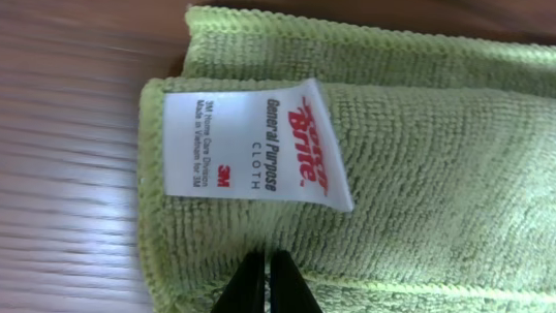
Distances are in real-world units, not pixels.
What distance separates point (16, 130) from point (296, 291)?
7.6 centimetres

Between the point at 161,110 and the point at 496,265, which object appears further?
the point at 496,265

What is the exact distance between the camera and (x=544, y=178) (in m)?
0.10

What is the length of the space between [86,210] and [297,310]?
0.202 ft

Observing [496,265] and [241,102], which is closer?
[241,102]

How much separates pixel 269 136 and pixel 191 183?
0.85 inches

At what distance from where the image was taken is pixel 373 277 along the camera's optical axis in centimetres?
9.6

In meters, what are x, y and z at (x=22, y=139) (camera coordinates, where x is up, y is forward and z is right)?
(0.004, 0.079, -0.063)

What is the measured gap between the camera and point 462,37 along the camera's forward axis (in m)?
0.09

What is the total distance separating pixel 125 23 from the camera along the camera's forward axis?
0.08m

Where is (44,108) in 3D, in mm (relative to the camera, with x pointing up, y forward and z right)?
(12, 78, -57)

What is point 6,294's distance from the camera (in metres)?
0.09

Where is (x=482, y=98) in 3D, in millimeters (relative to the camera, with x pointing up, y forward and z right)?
(15, 90, 54)

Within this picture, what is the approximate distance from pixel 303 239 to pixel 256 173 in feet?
0.08

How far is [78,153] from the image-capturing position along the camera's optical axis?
0.269 feet

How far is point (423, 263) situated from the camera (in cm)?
9.7

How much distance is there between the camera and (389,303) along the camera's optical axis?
3.91 inches

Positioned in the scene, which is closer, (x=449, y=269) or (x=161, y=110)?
(x=161, y=110)

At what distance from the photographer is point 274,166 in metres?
0.08
